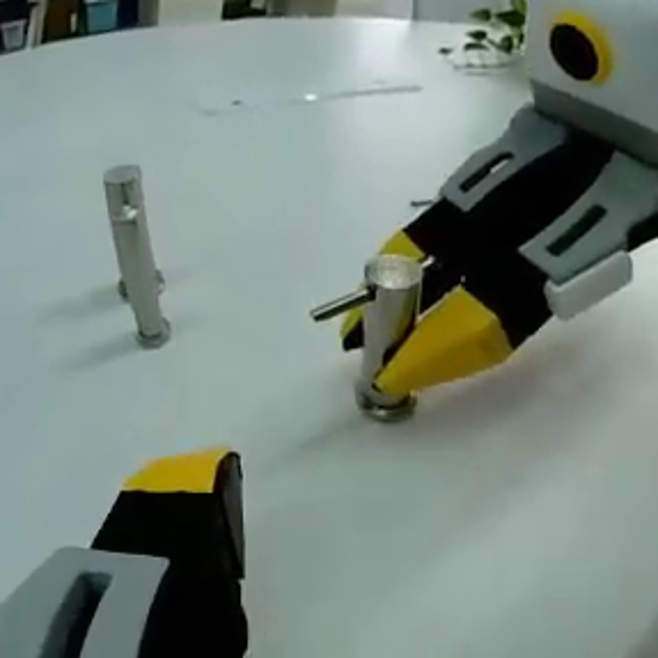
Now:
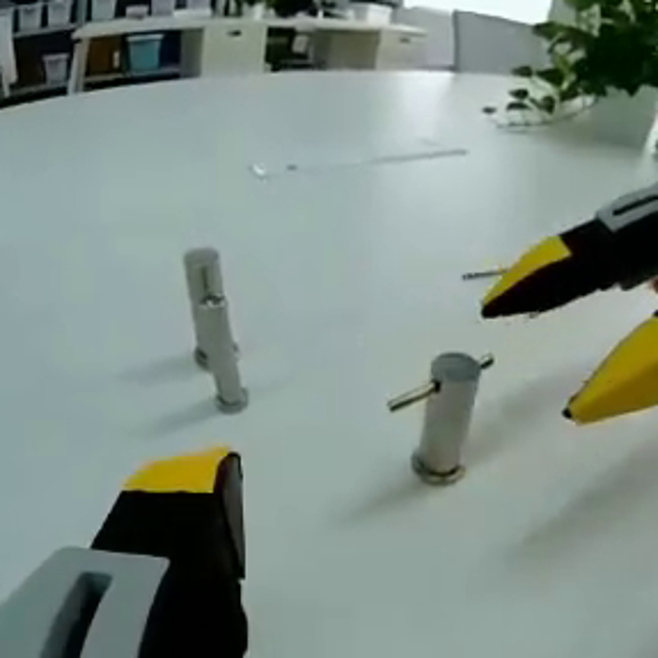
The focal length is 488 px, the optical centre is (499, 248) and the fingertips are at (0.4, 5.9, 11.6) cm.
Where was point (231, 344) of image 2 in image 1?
[153, 273]
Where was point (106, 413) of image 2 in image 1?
[27, 352]
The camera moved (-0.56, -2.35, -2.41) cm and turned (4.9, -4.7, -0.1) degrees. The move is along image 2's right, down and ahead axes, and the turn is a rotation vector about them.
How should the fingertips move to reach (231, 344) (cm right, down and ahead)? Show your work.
Same point in image 1: (153, 273)
Lens distortion: too large to triangulate
Estimated depth ≈ 20.0 cm
Right of the camera ≈ -12.6 cm
Down from the camera ≈ 4.5 cm
Offset = (right, down, depth) - fingertips = (-12.6, 4.5, 20.0) - (0.4, 5.9, 11.6) = (-13.0, -1.4, 8.4) cm
If I closed now, would that point be between the fingertips? no
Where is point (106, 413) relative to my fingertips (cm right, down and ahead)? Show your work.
Same point in image 1: (27, 352)
Lens distortion: too large to triangulate
Estimated depth ≈ 17.8 cm
Right of the camera ≈ -20.1 cm
Down from the camera ≈ 8.5 cm
Offset = (right, down, depth) - fingertips = (-20.1, 8.5, 17.8) - (0.4, 5.9, 11.6) = (-20.5, 2.6, 6.2) cm
If I closed now, would that point be between the fingertips? no
